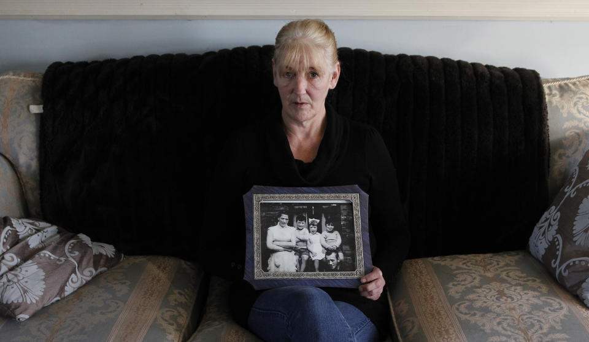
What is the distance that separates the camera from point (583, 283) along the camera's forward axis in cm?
127

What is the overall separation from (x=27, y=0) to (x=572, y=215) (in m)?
1.85

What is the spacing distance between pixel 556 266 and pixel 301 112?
80cm

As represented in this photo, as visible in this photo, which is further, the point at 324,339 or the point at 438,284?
the point at 438,284

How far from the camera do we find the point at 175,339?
50.1 inches

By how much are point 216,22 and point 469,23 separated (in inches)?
35.1

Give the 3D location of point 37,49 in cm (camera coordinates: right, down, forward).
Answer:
(-93, -44, 184)

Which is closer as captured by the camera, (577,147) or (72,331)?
(72,331)

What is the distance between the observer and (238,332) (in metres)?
1.29

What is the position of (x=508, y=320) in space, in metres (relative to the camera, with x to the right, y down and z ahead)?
(0.52, 0.36, 1.22)

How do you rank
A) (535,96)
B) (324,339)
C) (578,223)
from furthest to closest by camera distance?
(535,96)
(578,223)
(324,339)

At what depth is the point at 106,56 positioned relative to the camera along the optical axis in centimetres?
183

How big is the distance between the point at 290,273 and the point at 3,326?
72 centimetres

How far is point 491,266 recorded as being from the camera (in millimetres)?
1456

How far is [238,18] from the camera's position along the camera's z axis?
1776 millimetres

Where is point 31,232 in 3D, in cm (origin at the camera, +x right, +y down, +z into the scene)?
(-77, 18, 148)

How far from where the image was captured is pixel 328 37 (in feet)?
4.45

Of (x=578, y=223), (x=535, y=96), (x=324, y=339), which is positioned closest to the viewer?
(x=324, y=339)

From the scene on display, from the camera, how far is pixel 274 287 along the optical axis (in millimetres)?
1334

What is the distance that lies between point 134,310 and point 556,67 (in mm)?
1634

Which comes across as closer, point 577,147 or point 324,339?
point 324,339

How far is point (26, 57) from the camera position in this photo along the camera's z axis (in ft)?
6.07

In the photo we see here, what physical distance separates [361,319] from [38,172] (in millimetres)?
1121
